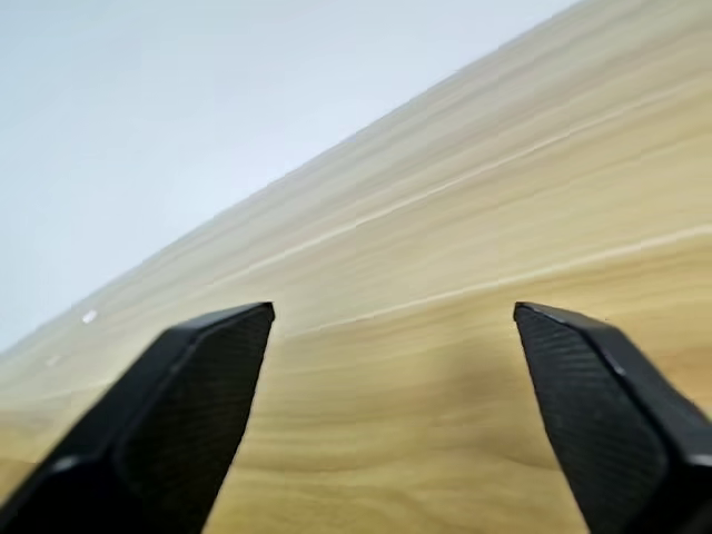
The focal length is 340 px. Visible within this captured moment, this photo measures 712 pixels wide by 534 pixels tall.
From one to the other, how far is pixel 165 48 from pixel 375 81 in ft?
1.062

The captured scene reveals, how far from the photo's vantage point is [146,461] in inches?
2.08

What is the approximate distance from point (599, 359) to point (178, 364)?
76mm

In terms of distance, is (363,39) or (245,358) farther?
(363,39)

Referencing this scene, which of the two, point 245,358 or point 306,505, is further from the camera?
point 306,505

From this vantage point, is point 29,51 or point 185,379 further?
point 29,51

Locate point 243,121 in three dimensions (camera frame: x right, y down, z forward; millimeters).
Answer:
(-204, -278, 572)

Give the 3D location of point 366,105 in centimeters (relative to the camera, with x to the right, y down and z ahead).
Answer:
(0.5, -29.9, 56.0)

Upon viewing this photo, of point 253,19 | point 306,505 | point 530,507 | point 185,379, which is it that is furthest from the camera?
point 253,19

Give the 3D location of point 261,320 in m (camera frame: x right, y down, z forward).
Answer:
(-0.028, 0.010, 0.092)

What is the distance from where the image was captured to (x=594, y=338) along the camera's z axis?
0.215 feet

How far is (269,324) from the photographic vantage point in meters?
0.097

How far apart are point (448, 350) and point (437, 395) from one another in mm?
20

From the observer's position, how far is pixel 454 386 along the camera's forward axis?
125 millimetres

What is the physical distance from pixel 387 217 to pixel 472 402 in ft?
0.577

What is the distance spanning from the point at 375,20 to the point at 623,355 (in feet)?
1.960

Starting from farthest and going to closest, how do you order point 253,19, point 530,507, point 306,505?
point 253,19 > point 306,505 > point 530,507

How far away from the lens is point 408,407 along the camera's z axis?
0.128 metres

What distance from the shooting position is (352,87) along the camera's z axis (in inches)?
21.45

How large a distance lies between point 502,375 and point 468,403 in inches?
0.60

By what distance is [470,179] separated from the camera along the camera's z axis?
0.239m

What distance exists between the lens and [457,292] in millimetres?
161

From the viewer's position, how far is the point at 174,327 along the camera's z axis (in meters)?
0.069
